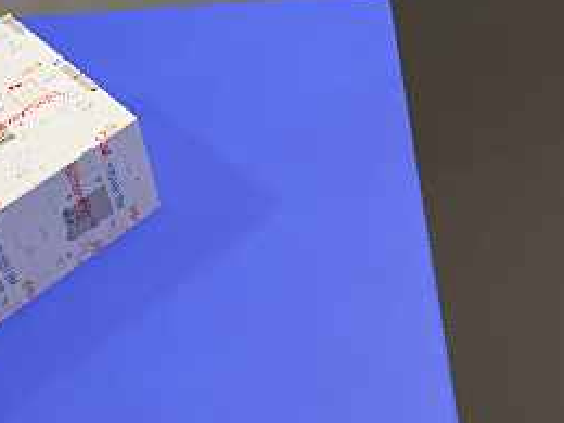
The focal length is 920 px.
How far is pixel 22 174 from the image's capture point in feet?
1.160

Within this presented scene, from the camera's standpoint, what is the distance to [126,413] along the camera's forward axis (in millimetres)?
352

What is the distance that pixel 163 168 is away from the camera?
0.428 metres

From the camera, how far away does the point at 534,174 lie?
3.919ft
